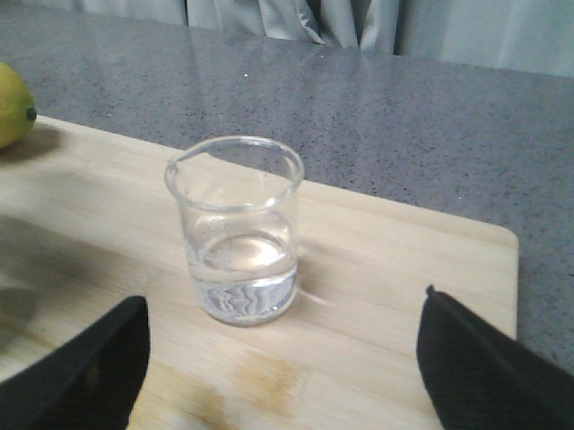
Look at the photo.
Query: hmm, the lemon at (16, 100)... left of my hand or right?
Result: left
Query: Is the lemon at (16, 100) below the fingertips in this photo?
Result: no
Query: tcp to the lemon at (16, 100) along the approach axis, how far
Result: approx. 0.174 m
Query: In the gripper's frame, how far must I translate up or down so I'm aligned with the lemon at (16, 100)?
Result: up: 0.036 m
